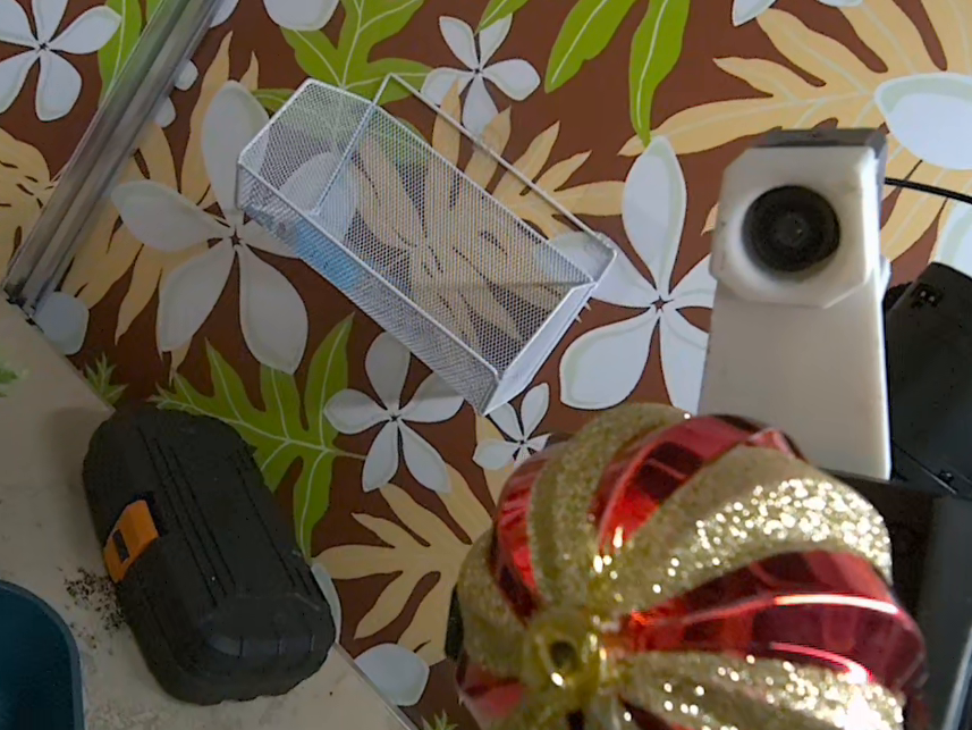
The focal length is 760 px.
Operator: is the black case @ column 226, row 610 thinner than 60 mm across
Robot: no
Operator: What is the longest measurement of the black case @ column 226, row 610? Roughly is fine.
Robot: ~254 mm
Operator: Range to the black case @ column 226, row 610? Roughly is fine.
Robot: ~553 mm
